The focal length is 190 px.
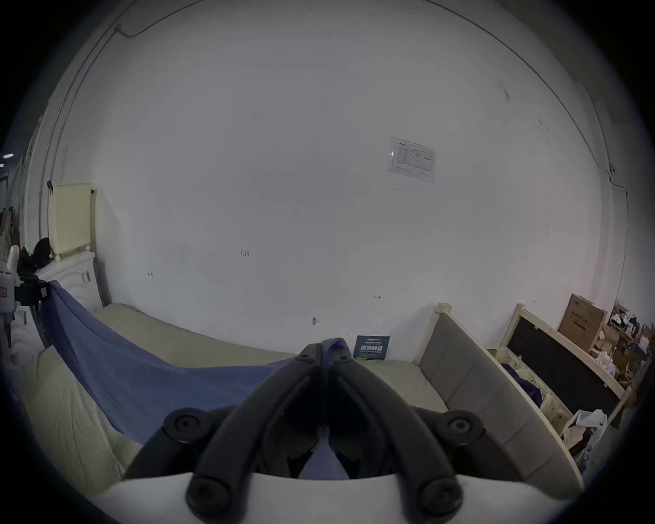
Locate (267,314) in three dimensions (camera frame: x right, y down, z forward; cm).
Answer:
(-27.9, 24.3, 86.2)

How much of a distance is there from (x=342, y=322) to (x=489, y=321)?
3.205 feet

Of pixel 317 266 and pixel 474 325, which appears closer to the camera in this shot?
pixel 317 266

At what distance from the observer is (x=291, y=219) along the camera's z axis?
2.508 ft

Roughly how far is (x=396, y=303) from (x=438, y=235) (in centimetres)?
37.0

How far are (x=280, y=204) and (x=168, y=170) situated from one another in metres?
0.65

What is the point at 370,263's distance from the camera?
81.6 cm

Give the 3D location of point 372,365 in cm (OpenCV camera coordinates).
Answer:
(22.6, 51.7, 87.4)

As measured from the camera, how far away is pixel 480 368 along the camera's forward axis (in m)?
0.46

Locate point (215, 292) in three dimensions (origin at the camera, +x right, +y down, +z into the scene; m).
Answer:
(-0.543, 0.143, 0.831)

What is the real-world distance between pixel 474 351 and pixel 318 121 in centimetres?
107.6

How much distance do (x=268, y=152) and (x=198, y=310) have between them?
2.760ft

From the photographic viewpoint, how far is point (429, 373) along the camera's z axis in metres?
0.73

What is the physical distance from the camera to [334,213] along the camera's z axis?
0.76 metres

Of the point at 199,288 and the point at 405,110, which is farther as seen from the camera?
the point at 199,288

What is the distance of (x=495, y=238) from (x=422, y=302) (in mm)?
562

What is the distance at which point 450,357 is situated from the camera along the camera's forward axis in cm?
63.7

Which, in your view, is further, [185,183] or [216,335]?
[216,335]

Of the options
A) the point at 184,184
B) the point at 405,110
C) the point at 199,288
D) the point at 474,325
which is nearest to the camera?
the point at 405,110

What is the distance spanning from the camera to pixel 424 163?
70.9 centimetres

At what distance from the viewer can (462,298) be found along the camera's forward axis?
871 millimetres

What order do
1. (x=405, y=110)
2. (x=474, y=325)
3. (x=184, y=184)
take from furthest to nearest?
(x=474, y=325) > (x=184, y=184) > (x=405, y=110)

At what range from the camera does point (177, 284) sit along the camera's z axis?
0.82 m
